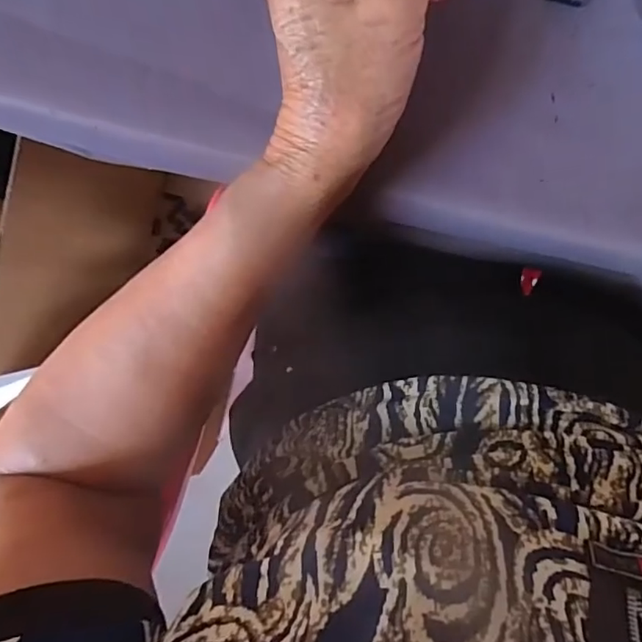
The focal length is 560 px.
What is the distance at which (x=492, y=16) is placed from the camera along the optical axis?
26.0cm

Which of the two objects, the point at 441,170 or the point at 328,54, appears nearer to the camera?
the point at 328,54

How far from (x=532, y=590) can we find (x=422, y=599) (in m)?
0.036

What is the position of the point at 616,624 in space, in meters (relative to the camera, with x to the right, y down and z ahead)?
(0.092, 0.094, 0.166)

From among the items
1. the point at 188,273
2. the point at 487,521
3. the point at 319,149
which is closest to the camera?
the point at 487,521

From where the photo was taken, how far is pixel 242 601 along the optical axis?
0.199 metres

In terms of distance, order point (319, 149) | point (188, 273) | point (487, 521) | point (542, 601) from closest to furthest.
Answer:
1. point (542, 601)
2. point (487, 521)
3. point (319, 149)
4. point (188, 273)

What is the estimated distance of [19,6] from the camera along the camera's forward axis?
0.291m

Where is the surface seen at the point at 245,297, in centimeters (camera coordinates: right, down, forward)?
(-3.3, -1.1, 26.0)

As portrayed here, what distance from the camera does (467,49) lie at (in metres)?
0.262

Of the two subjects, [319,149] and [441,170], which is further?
[441,170]

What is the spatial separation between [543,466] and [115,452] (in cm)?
19.5

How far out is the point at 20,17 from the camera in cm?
29.1

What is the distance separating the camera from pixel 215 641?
0.190 meters

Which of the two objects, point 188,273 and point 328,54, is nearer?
point 328,54

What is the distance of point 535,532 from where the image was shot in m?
0.195

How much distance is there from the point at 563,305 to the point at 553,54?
0.650 ft

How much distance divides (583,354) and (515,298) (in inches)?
2.55

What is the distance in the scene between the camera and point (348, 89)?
0.209 m

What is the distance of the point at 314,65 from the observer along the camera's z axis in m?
0.211

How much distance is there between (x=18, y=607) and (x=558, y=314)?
36.2 cm

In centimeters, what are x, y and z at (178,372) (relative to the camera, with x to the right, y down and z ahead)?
(-6.4, 2.3, 26.5)

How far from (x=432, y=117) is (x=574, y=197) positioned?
0.081 metres
